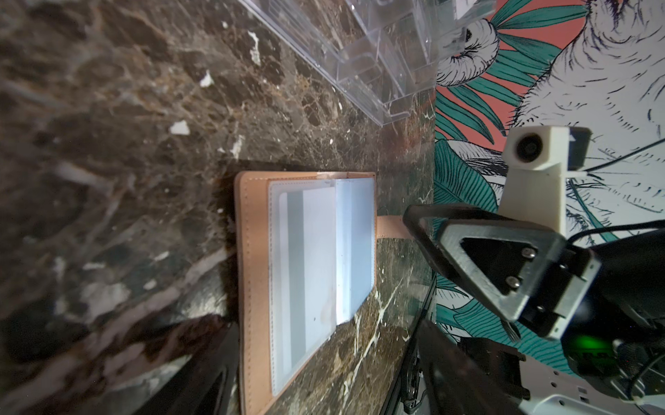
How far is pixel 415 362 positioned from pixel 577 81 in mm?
661

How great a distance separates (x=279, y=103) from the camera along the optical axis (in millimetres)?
118

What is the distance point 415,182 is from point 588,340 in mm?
263

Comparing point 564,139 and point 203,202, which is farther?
point 564,139

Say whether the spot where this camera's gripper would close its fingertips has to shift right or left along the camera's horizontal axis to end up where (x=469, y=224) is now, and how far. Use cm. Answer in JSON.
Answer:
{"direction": "right", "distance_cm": 9.6}

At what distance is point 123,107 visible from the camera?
66 mm

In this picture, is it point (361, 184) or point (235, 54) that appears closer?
point (235, 54)

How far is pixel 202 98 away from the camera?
0.085 metres

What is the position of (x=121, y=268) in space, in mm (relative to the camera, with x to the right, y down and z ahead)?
(-58, 18, 67)

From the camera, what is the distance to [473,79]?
2.032 ft

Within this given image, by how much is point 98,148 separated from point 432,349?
0.117 m

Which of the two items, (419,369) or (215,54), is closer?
(215,54)

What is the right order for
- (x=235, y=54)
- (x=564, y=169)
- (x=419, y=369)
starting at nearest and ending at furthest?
(x=235, y=54) < (x=564, y=169) < (x=419, y=369)

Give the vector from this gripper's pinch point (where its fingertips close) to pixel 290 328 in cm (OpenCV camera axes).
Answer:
(-1.7, 1.0, 2.5)

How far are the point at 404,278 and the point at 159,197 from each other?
1.171 ft

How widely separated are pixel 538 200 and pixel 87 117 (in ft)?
0.805

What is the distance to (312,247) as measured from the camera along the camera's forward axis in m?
0.132

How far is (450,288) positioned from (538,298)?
0.595 m

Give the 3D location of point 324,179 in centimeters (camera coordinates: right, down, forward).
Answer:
(-0.1, -1.2, 14.4)

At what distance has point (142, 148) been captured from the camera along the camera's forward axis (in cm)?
7.0

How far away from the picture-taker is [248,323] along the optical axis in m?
0.097

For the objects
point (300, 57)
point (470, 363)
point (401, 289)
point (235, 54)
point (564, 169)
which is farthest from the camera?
point (401, 289)

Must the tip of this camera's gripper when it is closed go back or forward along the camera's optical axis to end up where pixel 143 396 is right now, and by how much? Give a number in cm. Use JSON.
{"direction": "back", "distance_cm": 2.2}

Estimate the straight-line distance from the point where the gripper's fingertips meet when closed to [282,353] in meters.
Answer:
0.035

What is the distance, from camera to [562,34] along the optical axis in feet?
1.725

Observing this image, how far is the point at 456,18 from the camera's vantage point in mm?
199

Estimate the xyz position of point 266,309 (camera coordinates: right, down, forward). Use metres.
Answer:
(-0.026, 0.046, 0.105)
